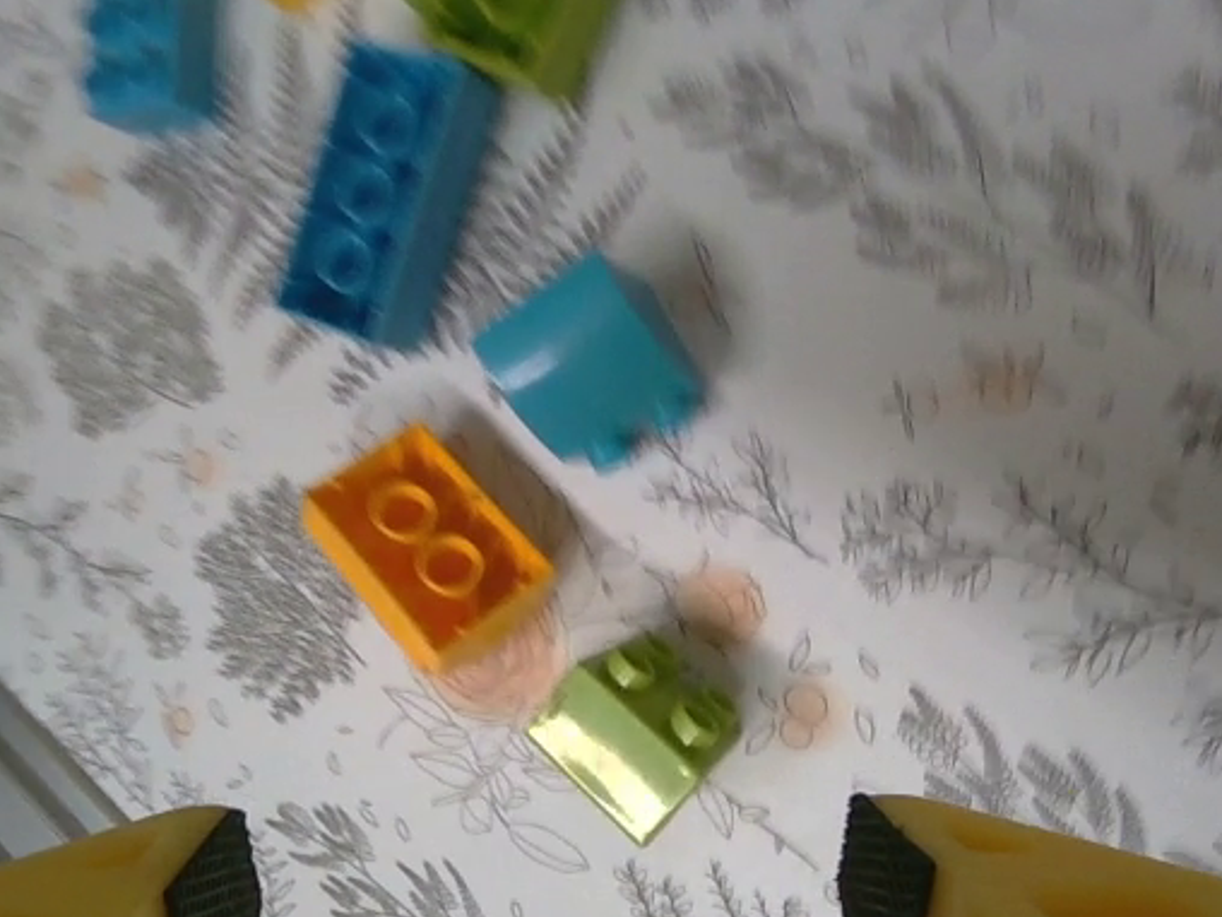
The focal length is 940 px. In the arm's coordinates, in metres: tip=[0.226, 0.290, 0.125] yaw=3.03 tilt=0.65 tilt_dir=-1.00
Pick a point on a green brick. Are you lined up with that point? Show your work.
Green brick: at (638, 735)
Spot straight below the gripper: (775, 680)
Error right in the picture ≈ -0.018 m
Error up in the picture ≈ -0.006 m
Picture right, in the arm's axes = (cos(yaw), sin(yaw)) = (cos(3.03), sin(3.03)) = (-0.994, 0.111)
Picture up, in the arm's axes = (-sin(yaw), cos(yaw)) = (-0.111, -0.994)
Move = error right × picture right + error up × picture up = -0.018 × (-0.994, 0.111) + (-0.006) × (-0.111, -0.994) = (0.019, 0.004) m
New position = tip + move = (0.226, 0.290) + (0.019, 0.004) = (0.245, 0.294) m
Distance to move = √(0.019² + 0.004²) = 0.019 m
Lined up (within 0.02 m)? 0.019 < 0.02, so yes
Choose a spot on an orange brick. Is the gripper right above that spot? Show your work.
Orange brick: at (429, 540)
Spot straight below the gripper: (775, 680)
Error right in the picture ≈ -0.067 m
Error up in the picture ≈ 0.031 m
Picture right, in the arm's axes = (cos(yaw), sin(yaw)) = (cos(3.03), sin(3.03)) = (-0.994, 0.111)
Picture up, in the arm's axes = (-sin(yaw), cos(yaw)) = (-0.111, -0.994)
Move = error right × picture right + error up × picture up = -0.067 × (-0.994, 0.111) + 0.031 × (-0.111, -0.994) = (0.063, -0.038) m
New position = tip + move = (0.226, 0.290) + (0.063, -0.038) = (0.289, 0.252) m
Distance to move = √(0.063² + (-0.038)²) = 0.074 m
Lined up (within 0.02 m)? 0.074 ≥ 0.02, so no
